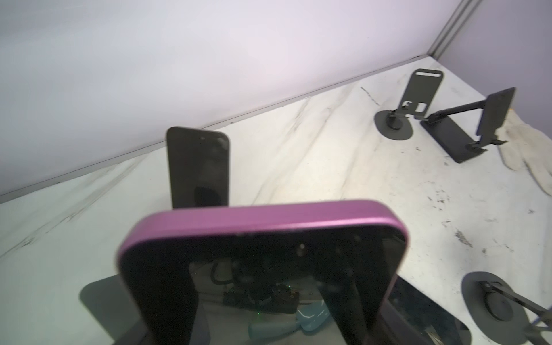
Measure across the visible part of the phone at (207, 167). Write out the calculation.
True size ≈ 7.2 cm
Endpoints: (168, 167), (229, 167)
Size in the image = 229 − 168 = 61 px
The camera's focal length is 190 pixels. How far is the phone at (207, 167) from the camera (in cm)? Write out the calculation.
Distance from the camera = focal length × true size ÷ size in the image = 190 × 7.2 ÷ 61 = 22.4 cm
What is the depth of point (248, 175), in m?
0.37
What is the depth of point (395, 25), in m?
0.47
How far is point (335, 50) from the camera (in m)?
0.45
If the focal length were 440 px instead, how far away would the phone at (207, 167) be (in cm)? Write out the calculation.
Distance from the camera = focal length × true size ÷ size in the image = 440 × 7.2 ÷ 61 = 51.9 cm
